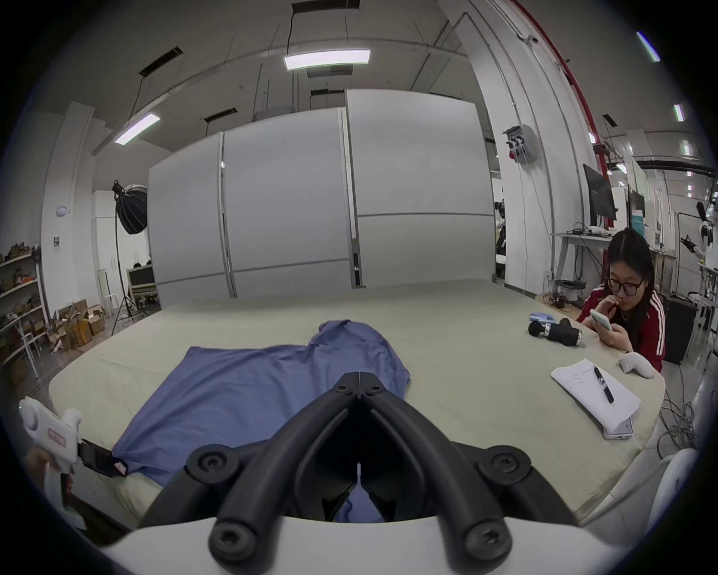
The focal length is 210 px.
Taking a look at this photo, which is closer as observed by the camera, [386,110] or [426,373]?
[426,373]

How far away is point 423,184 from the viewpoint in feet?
4.744

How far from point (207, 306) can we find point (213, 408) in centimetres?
93.0

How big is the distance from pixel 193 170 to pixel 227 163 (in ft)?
1.164

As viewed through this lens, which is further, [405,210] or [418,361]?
[405,210]

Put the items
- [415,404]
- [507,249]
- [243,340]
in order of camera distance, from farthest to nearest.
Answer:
[507,249], [243,340], [415,404]

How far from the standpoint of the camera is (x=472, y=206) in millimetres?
1504

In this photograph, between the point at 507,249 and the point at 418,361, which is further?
the point at 507,249

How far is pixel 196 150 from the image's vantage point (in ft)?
4.046

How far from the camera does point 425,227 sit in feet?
4.987

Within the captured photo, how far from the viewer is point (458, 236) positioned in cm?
155.0

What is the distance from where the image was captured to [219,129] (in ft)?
16.922

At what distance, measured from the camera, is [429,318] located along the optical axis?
69.5cm

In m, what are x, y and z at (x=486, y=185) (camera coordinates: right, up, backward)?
(1.090, 0.879, -1.469)

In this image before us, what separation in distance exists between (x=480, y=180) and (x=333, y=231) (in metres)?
1.305

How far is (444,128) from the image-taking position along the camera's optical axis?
134.3 centimetres

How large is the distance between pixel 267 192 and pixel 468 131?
175.4 cm

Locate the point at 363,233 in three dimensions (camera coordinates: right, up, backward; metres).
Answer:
(0.032, 0.392, -1.501)

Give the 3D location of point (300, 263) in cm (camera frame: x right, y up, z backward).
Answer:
(-43.4, 18.5, -154.0)

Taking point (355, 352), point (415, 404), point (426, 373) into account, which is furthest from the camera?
point (355, 352)

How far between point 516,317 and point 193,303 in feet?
5.525

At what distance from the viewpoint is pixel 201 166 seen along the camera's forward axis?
1279 millimetres

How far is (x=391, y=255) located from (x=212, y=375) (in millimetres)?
1359
